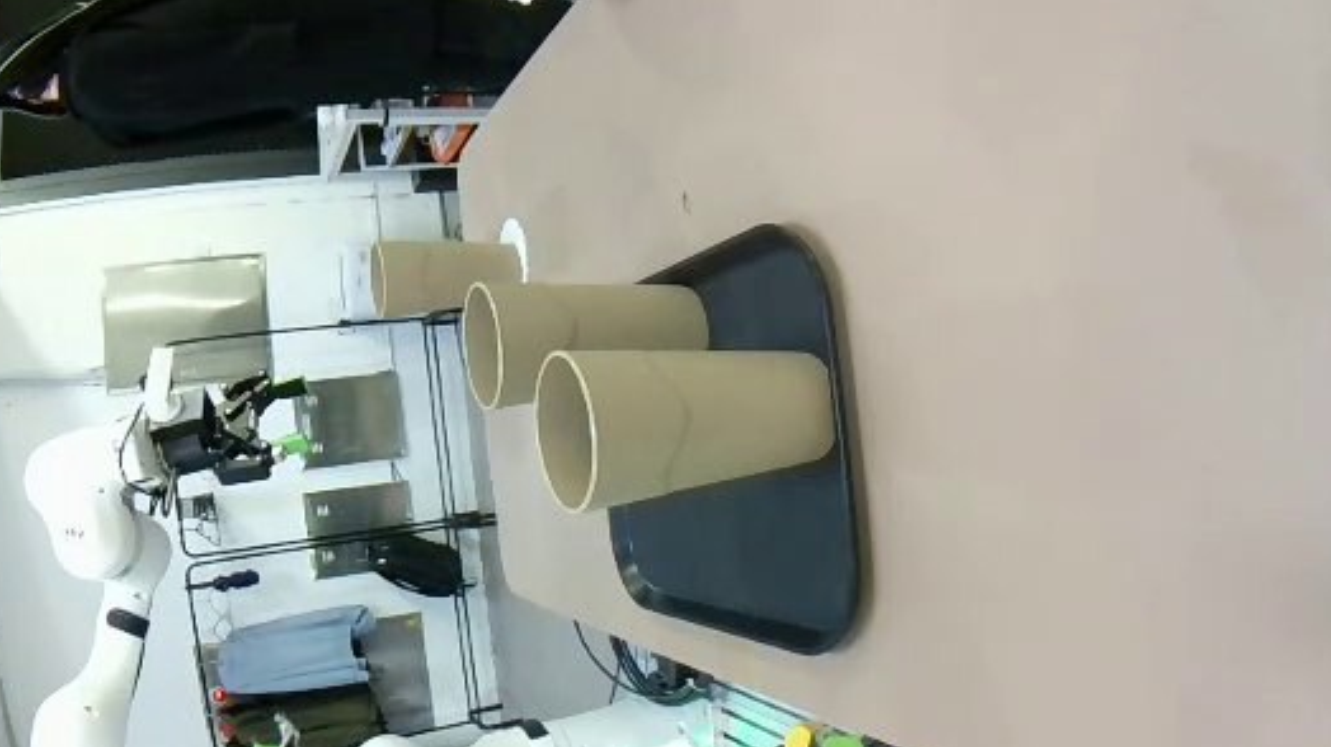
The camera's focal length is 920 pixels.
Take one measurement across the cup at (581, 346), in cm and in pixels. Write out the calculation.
Real size ≈ 16.8 cm
Edge pixels: (466, 346), (704, 346)
Apparent size = 704 − 466 = 238 px
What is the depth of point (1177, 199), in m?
0.28
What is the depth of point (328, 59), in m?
2.16
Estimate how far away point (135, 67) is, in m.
2.04
